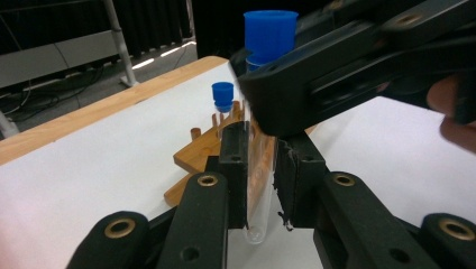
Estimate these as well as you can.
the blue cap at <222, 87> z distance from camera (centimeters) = 18
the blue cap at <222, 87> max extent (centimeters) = 2
